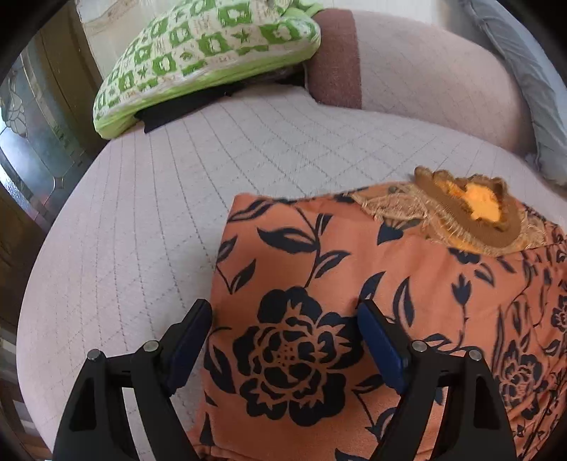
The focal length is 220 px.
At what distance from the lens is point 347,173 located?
224 millimetres

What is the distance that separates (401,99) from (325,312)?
1.354 ft

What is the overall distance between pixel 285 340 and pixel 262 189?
0.518 ft

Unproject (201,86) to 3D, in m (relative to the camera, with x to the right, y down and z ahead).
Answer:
(-0.135, -0.259, 0.278)

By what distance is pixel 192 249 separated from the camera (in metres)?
0.190

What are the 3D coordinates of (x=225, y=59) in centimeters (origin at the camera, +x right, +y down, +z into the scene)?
(-8.4, -26.9, 23.2)

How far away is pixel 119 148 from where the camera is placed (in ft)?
1.203

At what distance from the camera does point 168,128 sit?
1.150 ft

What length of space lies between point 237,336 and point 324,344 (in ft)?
0.158

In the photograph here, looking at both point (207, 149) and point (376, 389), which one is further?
point (207, 149)

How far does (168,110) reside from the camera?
1.105ft

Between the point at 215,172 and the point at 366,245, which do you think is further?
the point at 215,172

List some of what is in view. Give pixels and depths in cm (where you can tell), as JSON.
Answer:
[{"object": "pale quilted bed", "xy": [142, 213], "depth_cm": 22.9}, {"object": "green-and-white patterned pillow", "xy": [198, 53]}, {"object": "pink bolster", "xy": [425, 78]}]

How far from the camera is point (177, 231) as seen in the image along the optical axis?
0.670 ft

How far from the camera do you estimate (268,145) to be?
0.267 m

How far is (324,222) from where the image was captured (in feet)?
0.445

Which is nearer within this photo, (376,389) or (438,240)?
(376,389)
